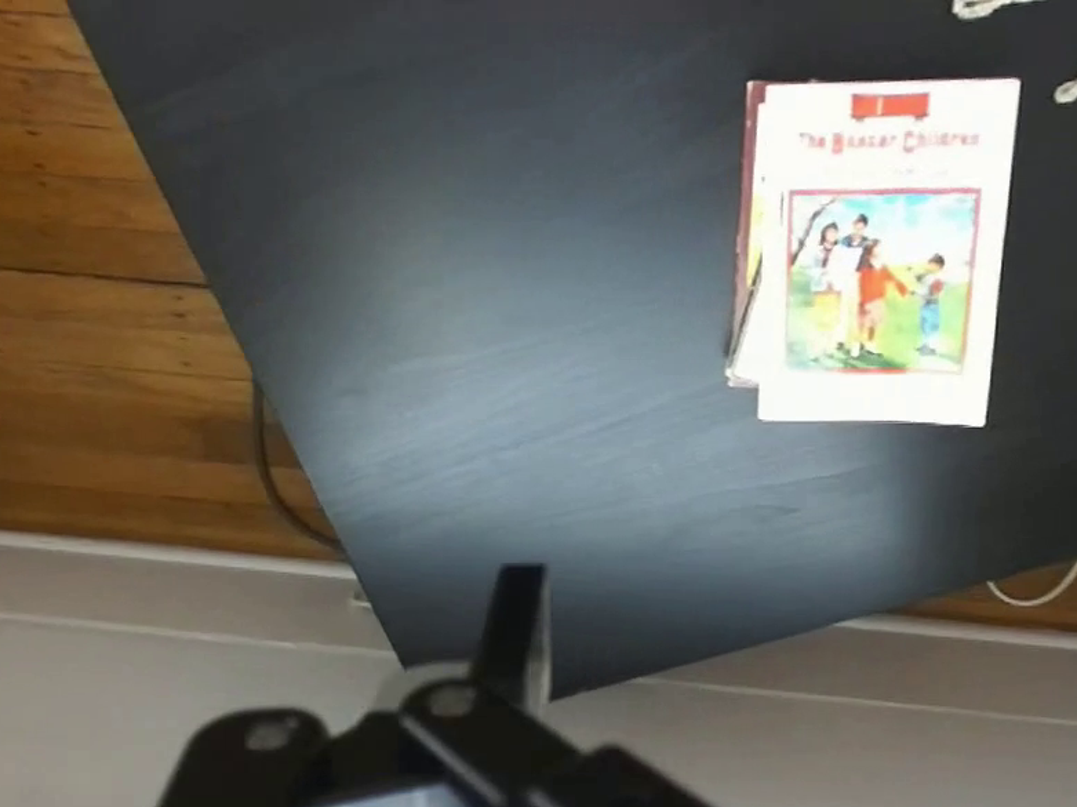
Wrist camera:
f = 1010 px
What's the actual width across the top book?
15.2 cm
Depth of the top book from the viewer?
56.7 cm
